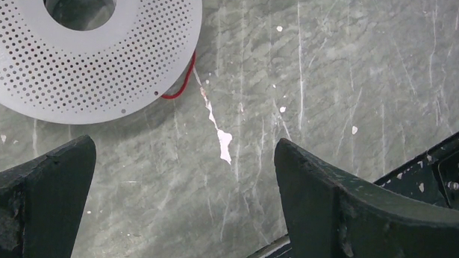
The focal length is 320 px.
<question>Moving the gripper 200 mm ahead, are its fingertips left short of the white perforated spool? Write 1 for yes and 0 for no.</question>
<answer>0</answer>
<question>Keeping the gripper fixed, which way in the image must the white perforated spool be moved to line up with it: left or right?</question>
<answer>Right.</answer>
